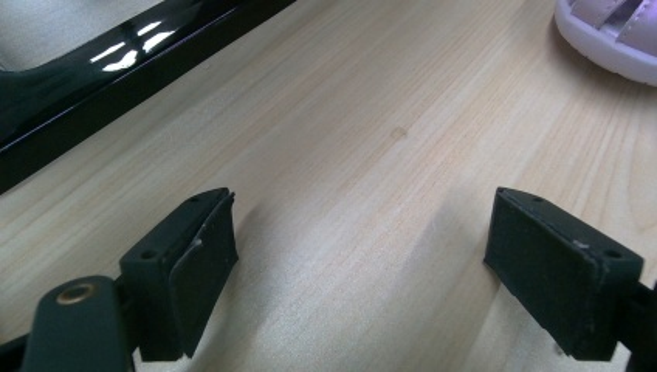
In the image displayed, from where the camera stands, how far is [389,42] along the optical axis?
0.151m

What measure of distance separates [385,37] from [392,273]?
10.7cm

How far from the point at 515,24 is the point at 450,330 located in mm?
145

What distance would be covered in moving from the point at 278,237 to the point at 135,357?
4.7 cm

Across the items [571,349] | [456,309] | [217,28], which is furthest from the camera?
[217,28]

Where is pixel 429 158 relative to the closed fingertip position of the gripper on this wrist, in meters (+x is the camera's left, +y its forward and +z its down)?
(-0.027, 0.008, -0.017)

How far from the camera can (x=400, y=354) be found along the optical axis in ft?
0.298

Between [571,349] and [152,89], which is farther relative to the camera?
[152,89]

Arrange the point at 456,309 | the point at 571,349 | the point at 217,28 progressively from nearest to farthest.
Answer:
the point at 571,349 → the point at 456,309 → the point at 217,28

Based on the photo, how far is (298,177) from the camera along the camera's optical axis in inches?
4.59

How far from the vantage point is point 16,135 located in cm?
10.7

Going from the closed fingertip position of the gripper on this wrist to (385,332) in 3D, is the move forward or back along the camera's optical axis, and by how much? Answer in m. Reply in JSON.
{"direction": "back", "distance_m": 0.020}

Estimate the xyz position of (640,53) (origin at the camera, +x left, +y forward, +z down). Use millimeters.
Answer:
(-107, 115, -46)

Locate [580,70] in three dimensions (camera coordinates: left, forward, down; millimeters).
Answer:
(-109, 144, -50)

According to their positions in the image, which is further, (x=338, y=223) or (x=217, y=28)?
(x=217, y=28)

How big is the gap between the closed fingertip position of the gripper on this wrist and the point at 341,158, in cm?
1.9

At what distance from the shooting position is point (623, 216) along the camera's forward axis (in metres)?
0.111

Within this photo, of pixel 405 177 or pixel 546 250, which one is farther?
pixel 405 177

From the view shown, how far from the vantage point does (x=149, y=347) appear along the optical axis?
63mm

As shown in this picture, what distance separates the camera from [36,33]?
0.495 feet

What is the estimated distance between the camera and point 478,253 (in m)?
0.105

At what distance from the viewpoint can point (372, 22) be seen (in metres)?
0.157

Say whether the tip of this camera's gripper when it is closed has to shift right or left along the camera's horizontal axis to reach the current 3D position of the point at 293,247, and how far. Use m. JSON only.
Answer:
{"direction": "left", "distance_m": 0.021}

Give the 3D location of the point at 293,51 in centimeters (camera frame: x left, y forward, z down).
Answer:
(1.6, 14.7, -5.9)

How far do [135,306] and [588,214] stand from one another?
13.2cm

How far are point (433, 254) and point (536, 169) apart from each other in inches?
2.07

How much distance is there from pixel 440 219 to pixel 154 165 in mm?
100
